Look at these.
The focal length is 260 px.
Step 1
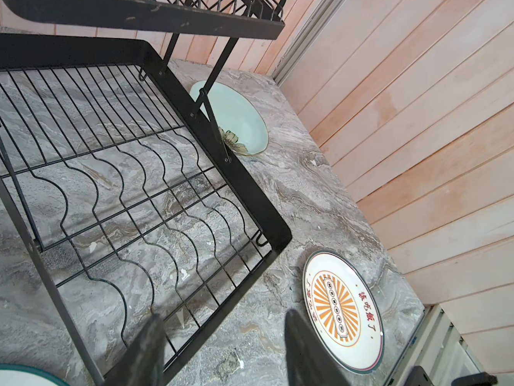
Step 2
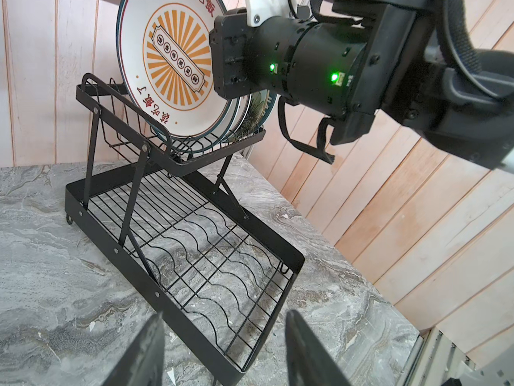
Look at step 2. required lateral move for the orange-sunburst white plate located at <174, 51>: Left.
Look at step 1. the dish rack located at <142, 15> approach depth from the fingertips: 128 mm.
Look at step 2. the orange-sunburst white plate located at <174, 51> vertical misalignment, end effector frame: 73 mm up.
